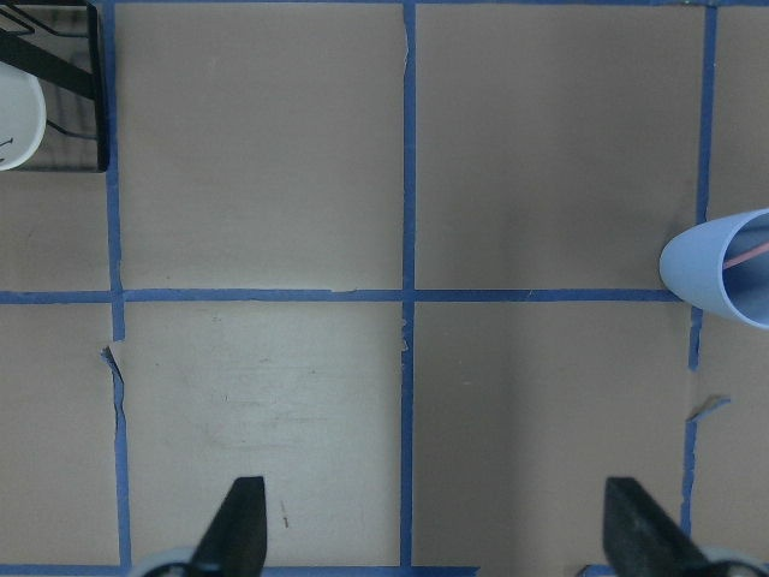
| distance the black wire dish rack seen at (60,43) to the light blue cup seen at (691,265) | 51 cm |
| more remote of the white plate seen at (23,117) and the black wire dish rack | the black wire dish rack |
